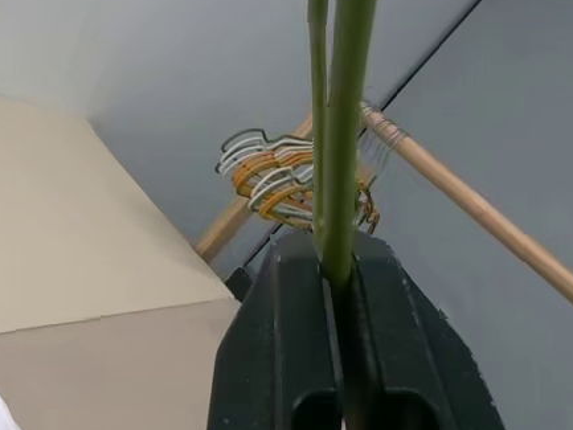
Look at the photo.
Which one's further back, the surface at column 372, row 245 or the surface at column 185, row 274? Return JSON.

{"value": "surface at column 185, row 274"}

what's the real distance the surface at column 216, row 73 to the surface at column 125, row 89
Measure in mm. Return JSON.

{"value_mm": 182}

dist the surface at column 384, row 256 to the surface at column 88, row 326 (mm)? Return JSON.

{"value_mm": 407}

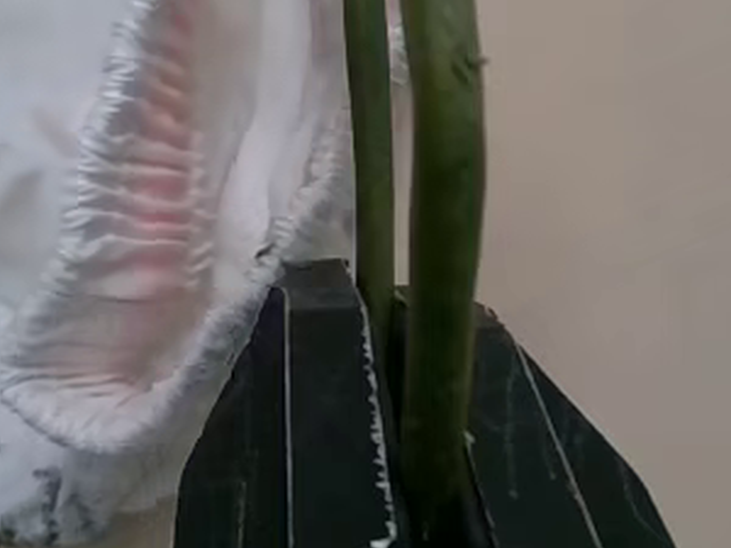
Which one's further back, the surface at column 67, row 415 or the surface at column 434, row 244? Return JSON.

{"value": "surface at column 67, row 415"}

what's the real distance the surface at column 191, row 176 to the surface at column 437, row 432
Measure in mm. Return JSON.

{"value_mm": 60}

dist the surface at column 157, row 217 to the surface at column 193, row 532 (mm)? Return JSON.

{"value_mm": 53}

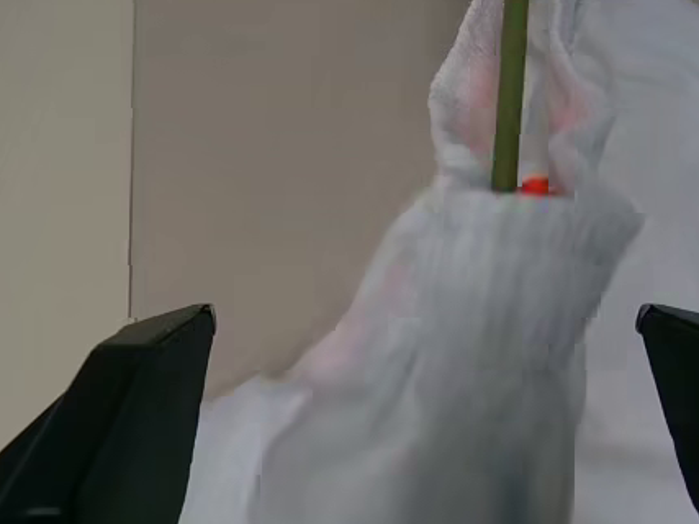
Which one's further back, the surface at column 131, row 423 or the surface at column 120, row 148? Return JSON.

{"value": "surface at column 120, row 148"}

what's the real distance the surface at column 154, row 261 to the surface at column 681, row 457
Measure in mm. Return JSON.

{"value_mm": 273}

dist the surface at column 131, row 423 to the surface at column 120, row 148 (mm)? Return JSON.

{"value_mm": 323}

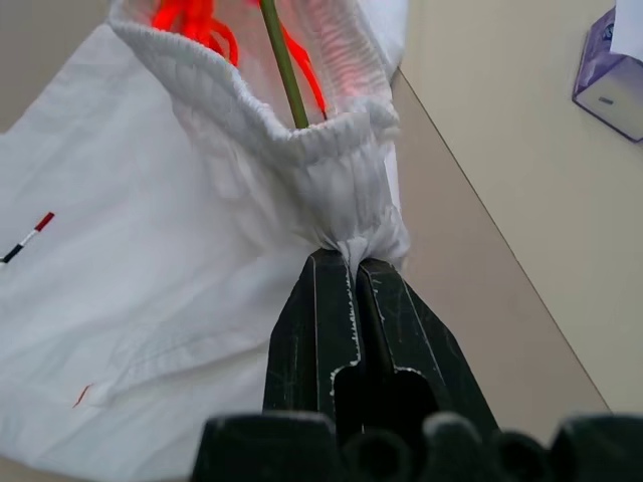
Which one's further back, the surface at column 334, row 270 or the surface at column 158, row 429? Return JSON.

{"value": "surface at column 158, row 429"}

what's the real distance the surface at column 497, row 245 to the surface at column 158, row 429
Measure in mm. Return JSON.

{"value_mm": 284}

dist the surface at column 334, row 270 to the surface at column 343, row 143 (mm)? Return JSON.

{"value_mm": 25}

